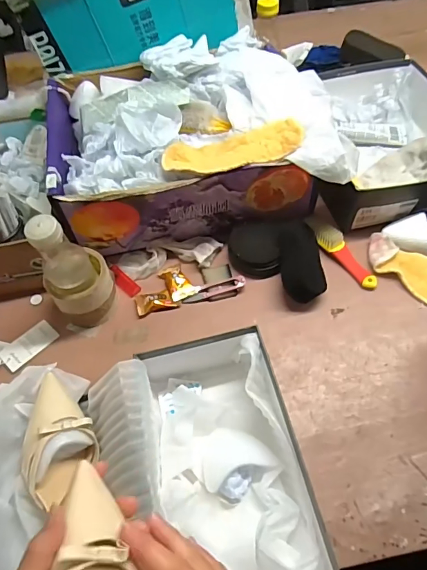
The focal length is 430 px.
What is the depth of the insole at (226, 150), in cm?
60.9
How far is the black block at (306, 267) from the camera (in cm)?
65.1
